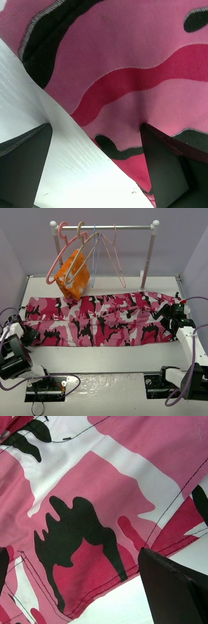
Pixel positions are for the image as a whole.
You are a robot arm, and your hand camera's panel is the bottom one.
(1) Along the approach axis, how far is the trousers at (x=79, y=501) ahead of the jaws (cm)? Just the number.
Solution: 8.3
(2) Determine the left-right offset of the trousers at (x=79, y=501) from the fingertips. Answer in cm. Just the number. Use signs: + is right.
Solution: 0.7
